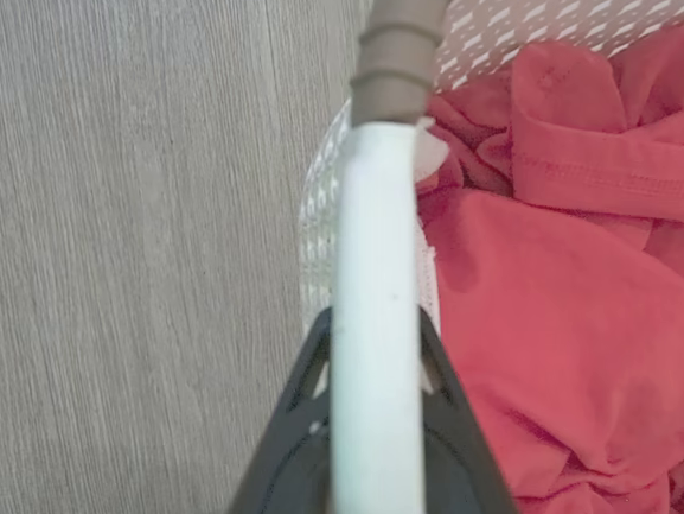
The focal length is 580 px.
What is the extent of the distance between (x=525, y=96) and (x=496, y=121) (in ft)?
0.04

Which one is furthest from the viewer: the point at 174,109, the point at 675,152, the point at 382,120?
the point at 174,109

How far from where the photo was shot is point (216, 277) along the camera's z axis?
17.29 inches

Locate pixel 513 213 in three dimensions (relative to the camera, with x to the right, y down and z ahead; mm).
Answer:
(55, -14, 181)

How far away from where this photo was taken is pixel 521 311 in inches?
7.06

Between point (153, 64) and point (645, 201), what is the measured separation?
0.35 metres

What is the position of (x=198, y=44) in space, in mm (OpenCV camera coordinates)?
(-103, -153, 420)

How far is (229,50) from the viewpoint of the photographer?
16.70 inches

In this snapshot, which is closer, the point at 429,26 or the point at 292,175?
the point at 429,26

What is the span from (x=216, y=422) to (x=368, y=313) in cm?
41.0

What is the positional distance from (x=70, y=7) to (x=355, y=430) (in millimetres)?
426

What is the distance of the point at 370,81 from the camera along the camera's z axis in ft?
0.27

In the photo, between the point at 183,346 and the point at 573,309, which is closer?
the point at 573,309

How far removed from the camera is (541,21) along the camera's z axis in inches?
6.52

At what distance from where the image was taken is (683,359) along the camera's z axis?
7.10 inches

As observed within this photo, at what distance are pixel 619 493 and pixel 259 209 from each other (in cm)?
31.4

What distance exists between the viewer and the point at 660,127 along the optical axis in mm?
178

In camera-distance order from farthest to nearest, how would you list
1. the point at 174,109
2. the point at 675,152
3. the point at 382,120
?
the point at 174,109 > the point at 675,152 > the point at 382,120

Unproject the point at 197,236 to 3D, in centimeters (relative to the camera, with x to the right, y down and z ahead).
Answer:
(-10.5, -1.5, 43.2)

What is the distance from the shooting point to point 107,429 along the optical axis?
1.424 ft

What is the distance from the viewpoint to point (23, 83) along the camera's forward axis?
399mm

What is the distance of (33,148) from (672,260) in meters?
0.39
